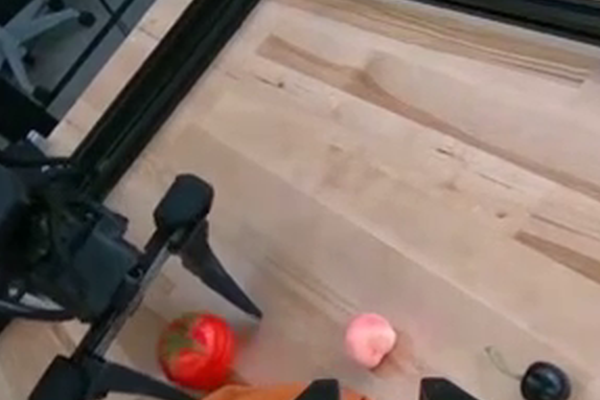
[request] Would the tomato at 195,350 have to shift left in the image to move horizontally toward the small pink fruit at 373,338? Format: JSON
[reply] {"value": "no"}
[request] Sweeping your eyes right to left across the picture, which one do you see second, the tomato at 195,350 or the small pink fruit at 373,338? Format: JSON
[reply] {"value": "the tomato"}
